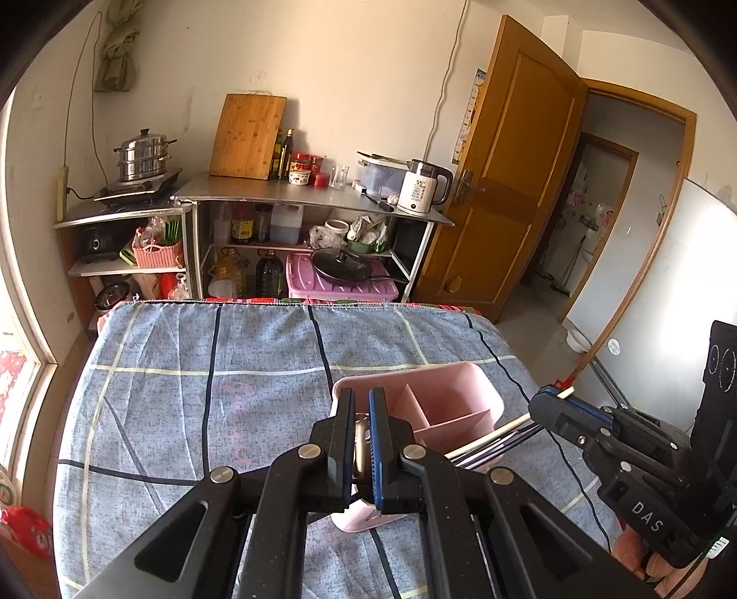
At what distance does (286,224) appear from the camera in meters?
1.32

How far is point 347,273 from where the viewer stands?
50.97 inches

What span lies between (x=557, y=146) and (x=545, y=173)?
0.673 ft

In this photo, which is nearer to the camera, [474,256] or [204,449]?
[204,449]

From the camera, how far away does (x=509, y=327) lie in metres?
2.08

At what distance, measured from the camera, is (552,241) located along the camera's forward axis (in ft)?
9.20

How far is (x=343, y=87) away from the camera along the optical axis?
1.05 meters

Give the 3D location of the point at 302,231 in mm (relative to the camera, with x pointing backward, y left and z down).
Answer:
(-1431, 335, -487)

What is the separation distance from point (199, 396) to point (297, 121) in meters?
1.36

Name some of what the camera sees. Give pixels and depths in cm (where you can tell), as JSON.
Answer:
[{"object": "pale wooden chopstick", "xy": [491, 436]}, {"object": "blue checked cloth", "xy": [207, 369], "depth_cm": 33.9}, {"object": "pink divided caddy", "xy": [452, 406], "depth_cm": 27.4}, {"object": "wooden door", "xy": [502, 184], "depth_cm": 124.9}, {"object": "metal shelf", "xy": [313, 198], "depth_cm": 105.6}]

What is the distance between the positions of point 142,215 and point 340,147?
1.01 m

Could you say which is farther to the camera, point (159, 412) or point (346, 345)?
point (346, 345)

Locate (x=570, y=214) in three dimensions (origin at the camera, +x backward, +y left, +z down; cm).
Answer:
(-265.0, -255.6, -134.3)

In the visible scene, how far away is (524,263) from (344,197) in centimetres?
128.3

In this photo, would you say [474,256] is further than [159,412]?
Yes

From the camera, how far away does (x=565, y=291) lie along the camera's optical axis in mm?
3260

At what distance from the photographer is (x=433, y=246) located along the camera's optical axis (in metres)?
1.41

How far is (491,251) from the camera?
153.6 centimetres
